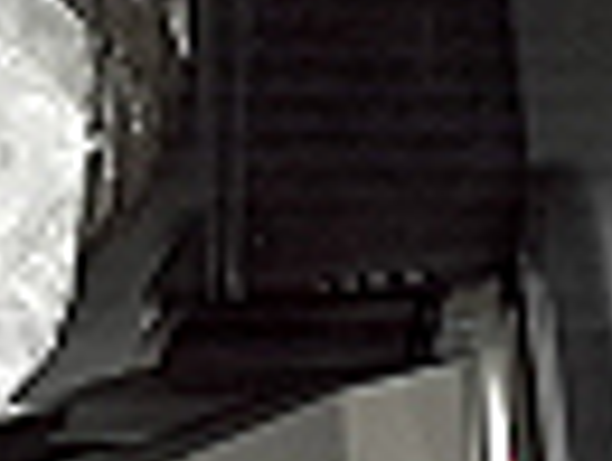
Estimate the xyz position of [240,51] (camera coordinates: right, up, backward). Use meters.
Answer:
(-0.039, 0.110, -0.524)

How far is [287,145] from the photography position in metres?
0.503

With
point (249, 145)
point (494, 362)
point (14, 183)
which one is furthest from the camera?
point (249, 145)

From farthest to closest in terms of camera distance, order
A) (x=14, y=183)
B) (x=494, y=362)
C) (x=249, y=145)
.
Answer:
(x=249, y=145) → (x=494, y=362) → (x=14, y=183)

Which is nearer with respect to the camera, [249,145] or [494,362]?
[494,362]

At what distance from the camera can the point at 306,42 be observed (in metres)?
0.501

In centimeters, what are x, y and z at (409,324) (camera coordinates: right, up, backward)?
(4.8, -4.3, -39.1)

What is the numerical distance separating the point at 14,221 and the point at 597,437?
0.273 meters

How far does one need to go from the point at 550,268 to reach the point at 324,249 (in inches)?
5.26

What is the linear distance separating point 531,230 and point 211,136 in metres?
0.215

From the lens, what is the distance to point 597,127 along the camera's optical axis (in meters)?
0.400

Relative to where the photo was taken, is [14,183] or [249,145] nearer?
[14,183]

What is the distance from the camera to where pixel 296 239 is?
49.5 centimetres

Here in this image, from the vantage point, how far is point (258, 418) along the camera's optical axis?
213 millimetres

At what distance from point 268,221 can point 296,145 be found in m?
0.048

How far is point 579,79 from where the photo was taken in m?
0.405

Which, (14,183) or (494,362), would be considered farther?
(494,362)

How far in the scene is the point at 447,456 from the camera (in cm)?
31.3

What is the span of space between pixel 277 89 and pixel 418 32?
3.79 inches

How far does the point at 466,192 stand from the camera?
1.424ft

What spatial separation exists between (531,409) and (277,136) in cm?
22.0

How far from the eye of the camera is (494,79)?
43.3 cm

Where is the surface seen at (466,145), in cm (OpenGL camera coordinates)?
(8.4, 4.4, -43.7)
